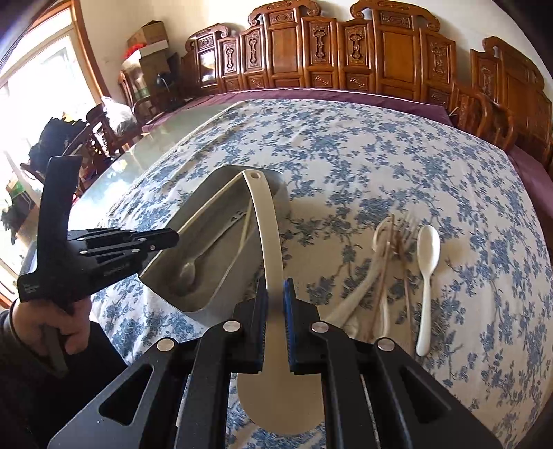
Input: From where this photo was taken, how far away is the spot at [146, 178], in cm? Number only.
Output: 46.7
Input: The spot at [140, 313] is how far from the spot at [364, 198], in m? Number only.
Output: 0.363
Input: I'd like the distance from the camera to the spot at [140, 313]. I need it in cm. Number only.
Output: 23.7
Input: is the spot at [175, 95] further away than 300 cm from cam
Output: nope
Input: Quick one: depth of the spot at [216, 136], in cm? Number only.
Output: 51.7
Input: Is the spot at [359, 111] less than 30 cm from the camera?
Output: nope
